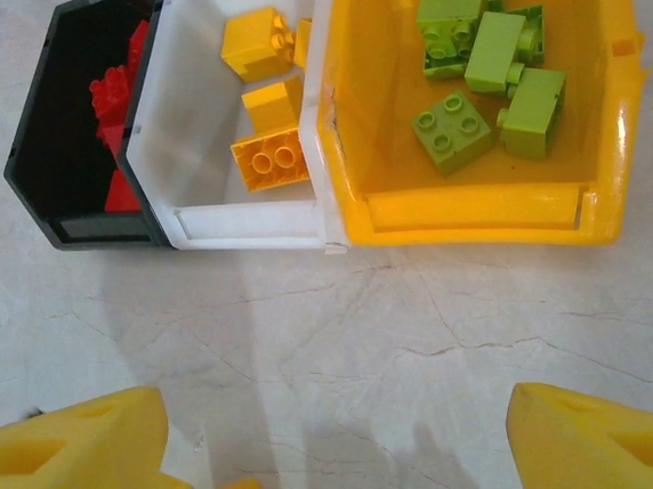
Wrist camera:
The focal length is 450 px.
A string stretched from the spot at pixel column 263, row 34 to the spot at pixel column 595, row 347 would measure 0.266 metres.
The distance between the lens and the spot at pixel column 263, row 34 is 0.297 metres.
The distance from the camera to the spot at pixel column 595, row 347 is 0.201 metres.
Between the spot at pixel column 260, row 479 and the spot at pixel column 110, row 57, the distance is 0.338 metres.
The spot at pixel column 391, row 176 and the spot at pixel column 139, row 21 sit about 0.227 metres from each other.
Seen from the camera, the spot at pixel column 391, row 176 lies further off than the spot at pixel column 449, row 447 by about 0.043 metres.
